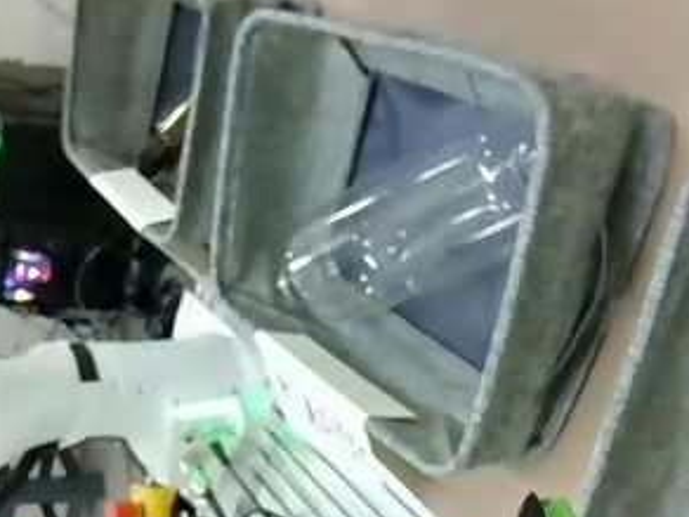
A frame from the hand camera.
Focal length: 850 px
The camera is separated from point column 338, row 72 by 64 cm.
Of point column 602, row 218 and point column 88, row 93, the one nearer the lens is point column 602, row 218.
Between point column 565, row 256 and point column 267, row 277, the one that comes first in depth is point column 565, row 256.
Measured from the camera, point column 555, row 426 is 50 cm away.
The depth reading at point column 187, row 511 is 109 cm.
